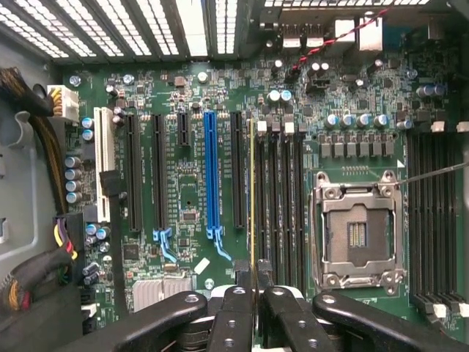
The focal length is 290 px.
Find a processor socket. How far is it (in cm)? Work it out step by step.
Pixel: (355, 216)
Edge pixels: (355, 183), (359, 287)
Span in pixels = √((359 - 355)² + (287 - 183)²) = 104 px
True span ≈ 8.5 cm
Depth = focal length × true span / span in pixels = 290 × 8.5 / 104 = 23.7 cm
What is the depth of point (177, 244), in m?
0.233
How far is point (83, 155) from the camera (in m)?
0.223
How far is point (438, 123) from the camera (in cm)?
21.7
